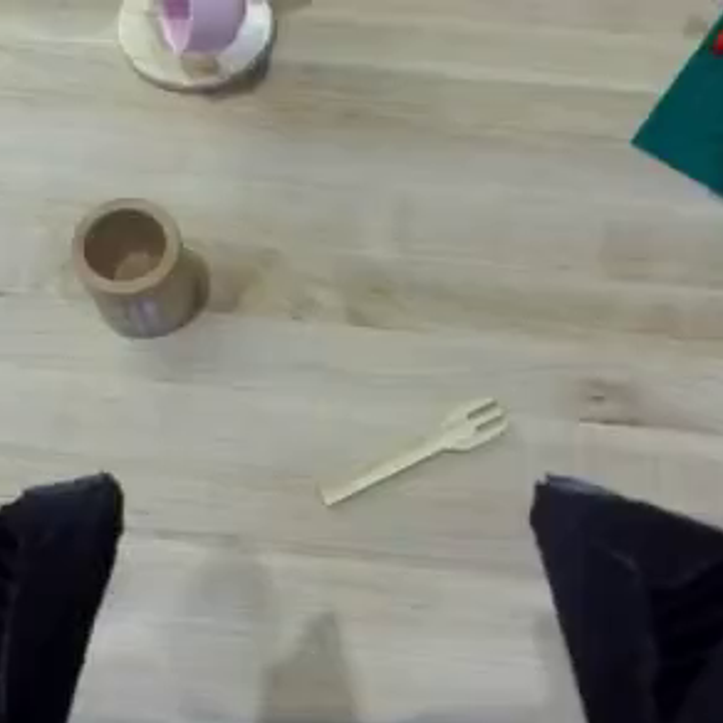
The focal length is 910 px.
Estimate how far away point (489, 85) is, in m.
0.58
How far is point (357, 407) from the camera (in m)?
0.51
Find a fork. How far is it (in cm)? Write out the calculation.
Location: (417, 456)
Edges: (322, 499), (503, 409)
Apparent size = √((503 − 322)² + (499 − 409)²) = 202 px
True size ≈ 11.3 cm
Distance from the camera = focal length × true size / apparent size = 910 × 11.3 / 202 = 50.9 cm
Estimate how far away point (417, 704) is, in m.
0.46
